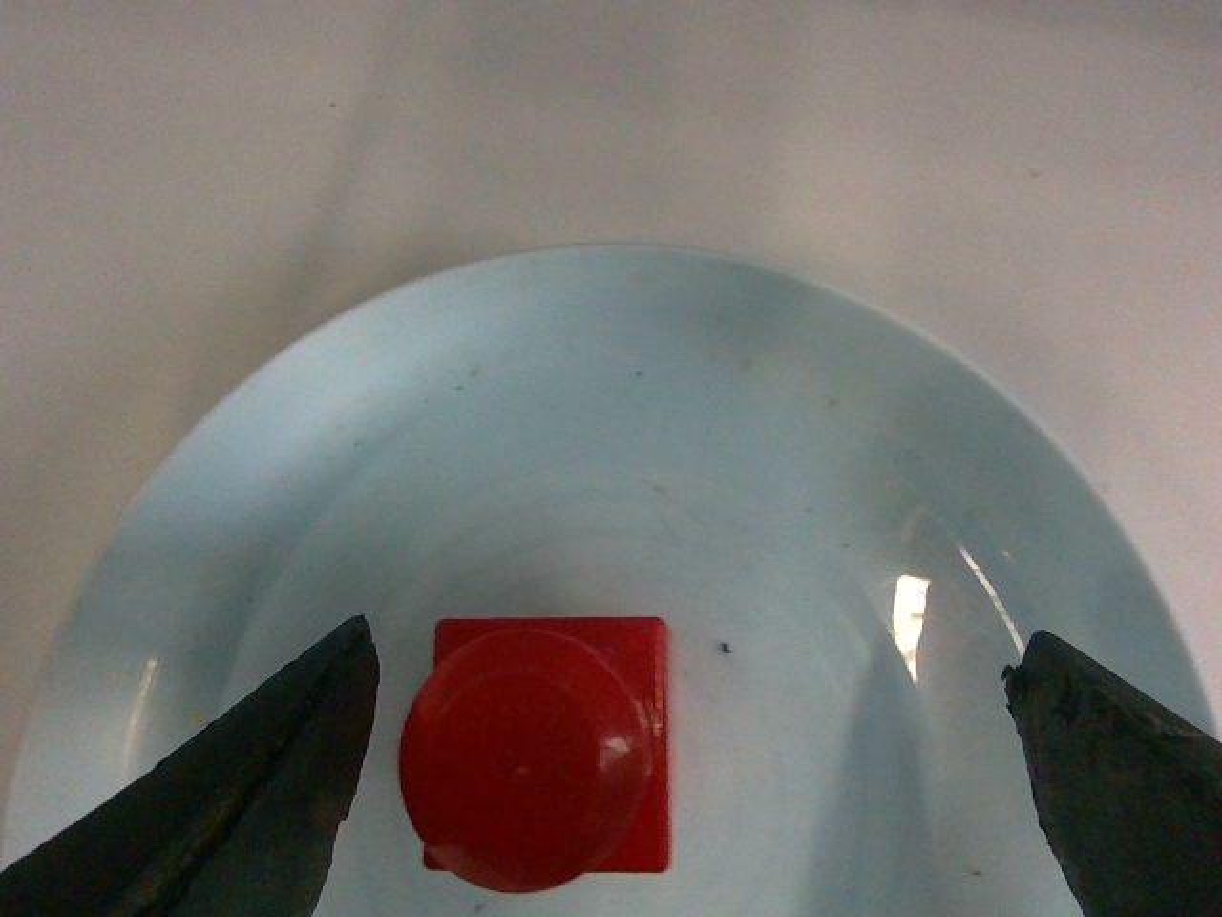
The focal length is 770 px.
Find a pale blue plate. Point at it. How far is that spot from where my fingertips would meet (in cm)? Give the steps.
Where the fingertips would meet: at (690, 648), depth ≈ 10.1 cm
Pale blue plate: at (764, 440), depth ≈ 14.0 cm
Ahead = object depth − fingertip depth = 14.0 − 10.1 = 3.9 cm
Right of the fingertips ≈ 1.7 cm
Down from the fingertips ≈ -2.9 cm
Distance = √(ahead² + right² + down²) = √(3.9² + 1.7² + (-2.9)²) = 5.1 cm
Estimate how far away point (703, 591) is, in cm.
13.5
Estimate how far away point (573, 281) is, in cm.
14.1
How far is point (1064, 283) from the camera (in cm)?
14.8
